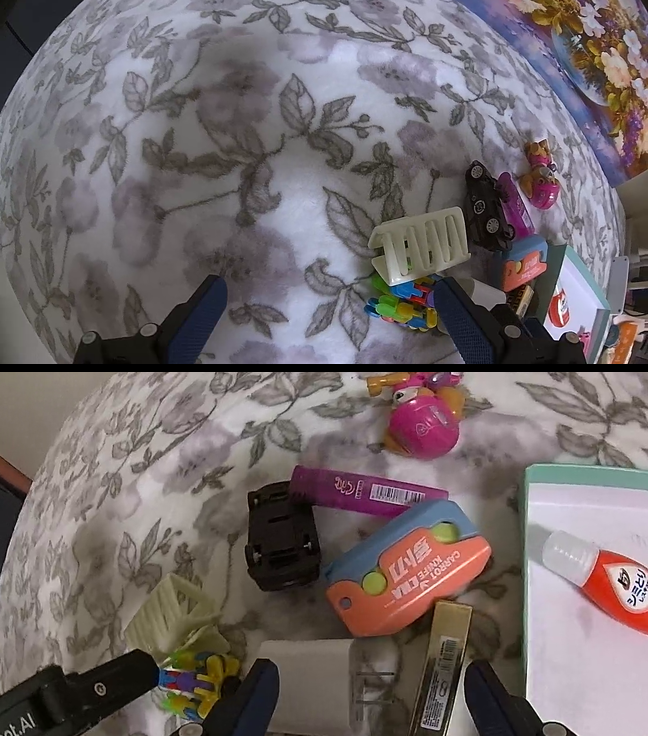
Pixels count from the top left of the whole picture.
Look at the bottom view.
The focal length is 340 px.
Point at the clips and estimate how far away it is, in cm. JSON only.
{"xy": [199, 684], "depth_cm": 13.3}
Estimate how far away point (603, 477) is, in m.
0.125
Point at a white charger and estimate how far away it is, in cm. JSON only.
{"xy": [310, 688], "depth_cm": 12.9}
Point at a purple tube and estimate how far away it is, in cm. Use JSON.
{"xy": [364, 490], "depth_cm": 16.0}
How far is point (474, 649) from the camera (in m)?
0.143
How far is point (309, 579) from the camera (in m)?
0.149
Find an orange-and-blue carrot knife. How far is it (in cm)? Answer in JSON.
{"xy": [408, 574], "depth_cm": 13.8}
